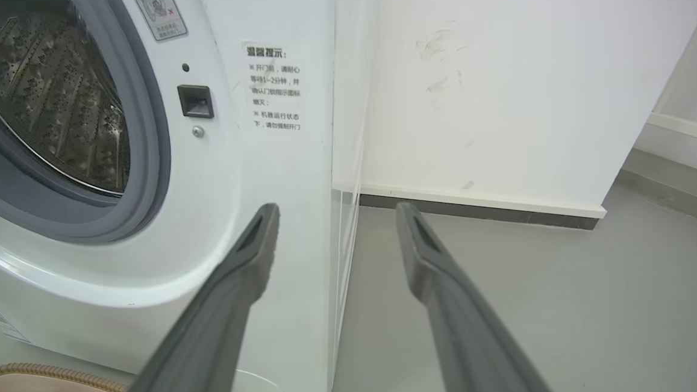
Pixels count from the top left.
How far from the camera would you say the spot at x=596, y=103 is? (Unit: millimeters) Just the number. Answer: 710
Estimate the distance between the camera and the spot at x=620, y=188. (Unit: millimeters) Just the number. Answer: 1088
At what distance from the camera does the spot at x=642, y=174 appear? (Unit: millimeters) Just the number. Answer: 1085
